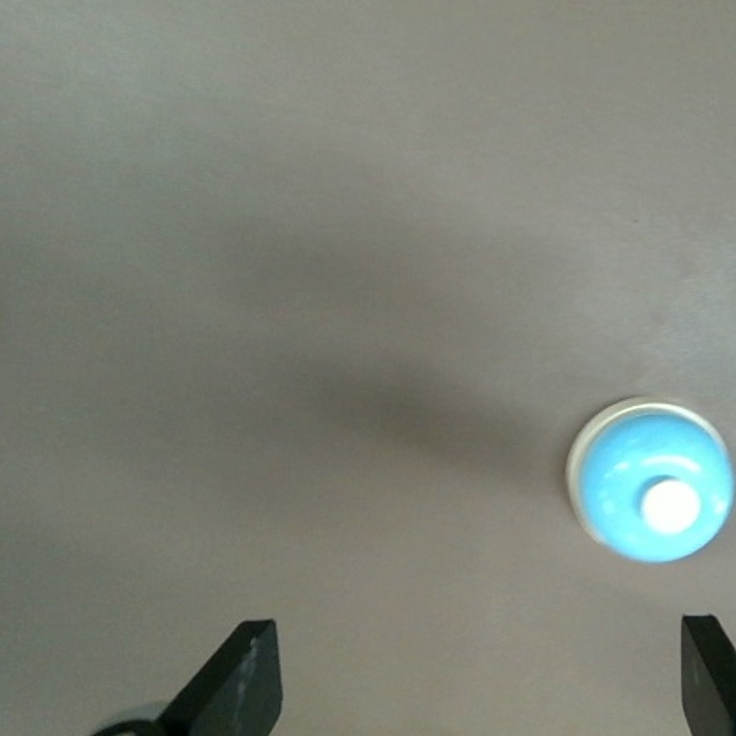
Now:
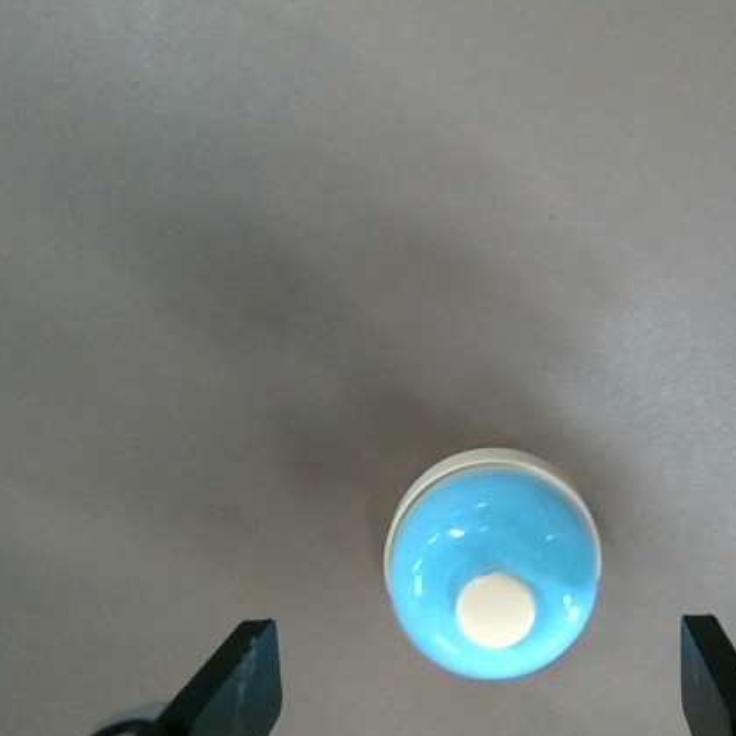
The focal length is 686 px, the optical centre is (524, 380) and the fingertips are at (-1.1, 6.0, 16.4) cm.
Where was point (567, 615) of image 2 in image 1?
[717, 503]
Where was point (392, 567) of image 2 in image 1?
[584, 498]
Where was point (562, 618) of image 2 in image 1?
[714, 506]
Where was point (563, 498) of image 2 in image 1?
[692, 422]
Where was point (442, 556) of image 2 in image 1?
[622, 482]
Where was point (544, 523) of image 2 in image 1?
[686, 441]
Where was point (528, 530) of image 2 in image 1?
[677, 448]
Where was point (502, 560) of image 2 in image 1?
[665, 474]
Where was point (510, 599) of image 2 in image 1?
[680, 498]
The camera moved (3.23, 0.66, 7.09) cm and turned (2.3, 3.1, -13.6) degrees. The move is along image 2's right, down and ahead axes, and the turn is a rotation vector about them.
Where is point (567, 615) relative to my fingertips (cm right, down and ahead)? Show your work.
In image 1: (717, 503)
Lens distortion: small
Corrected for the turn = (717, 503) rotated by (-2.3, -3.1, 13.6) degrees = (642, 567)
Shift in x = 642 − 567 = 75 px
Pixels from centre = 642 − 524 = 118 px
Depth = (focal length × move right − pixels from centre × move ahead) ÷ shift = (686 × 3.23 − 118 × 7.09) ÷ 75 = (2215.78 − 836.62) ÷ 75 = 1379.16 ÷ 75 = 18.4 cm
Right of the camera = (x − centre x) × depth ÷ focal length = (567 − 524) × 18.4 ÷ 686 = 1.2 cm
Down from the camera = (y − centre y) × depth ÷ focal length = (615 − 380) × 18.4 ÷ 686 = 6.3 cm
From the fingertips = (right, down, depth) − fingertips = (1.2, 6.3, 18.4) − (-1.1, 6.0, 16.4) = (2.3, 0.3, 2.0) cm
Between the fingers? no
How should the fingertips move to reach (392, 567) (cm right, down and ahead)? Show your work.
In image 1: (584, 498)
Lens distortion: small
Corrected for the turn = (584, 498) rotated by (-2.3, -3.1, 13.6) degrees = (515, 533)
Shift in x = 515 − 392 = 123 px
Pixels from centre = 515 − 524 = -9 px
Depth = (focal length × move right − pixels from centre × move ahead) ÷ shift = (686 × 3.23 − (-9) × 7.09) ÷ 123 = (2215.78 − (-63.81)) ÷ 123 = 2279.59 ÷ 123 = 18.5 cm
Right of the camera = (x − centre x) × depth ÷ focal length = (392 − 524) × 18.5 ÷ 686 = -3.6 cm
Down from the camera = (y − centre y) × depth ÷ focal length = (567 − 380) × 18.5 ÷ 686 = 5.0 cm
From the fingertips = (right, down, depth) − fingertips = (-3.6, 5.0, 18.5) − (-1.1, 6.0, 16.4) = (-2.5, -1.0, 2.1) cm
Between the fingers? no
